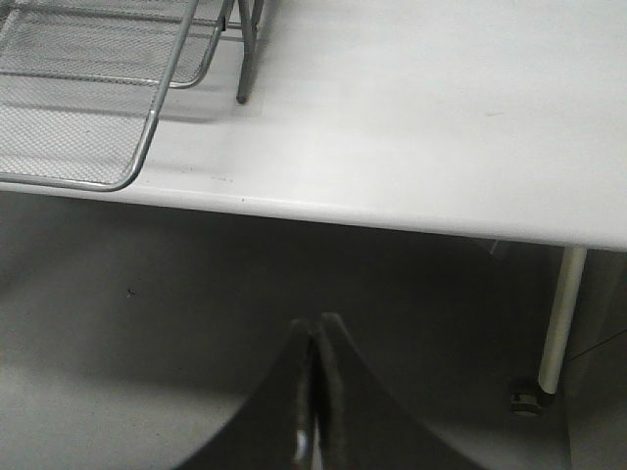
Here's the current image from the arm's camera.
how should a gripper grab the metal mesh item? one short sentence Pinch it by the thick wire rim rather than the fine mesh.
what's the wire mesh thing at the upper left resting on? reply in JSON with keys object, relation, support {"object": "wire mesh thing", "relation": "on", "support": "white table"}
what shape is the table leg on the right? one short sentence It's a long, thin, straight pole.
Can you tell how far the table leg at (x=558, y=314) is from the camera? That's 0.786 metres.
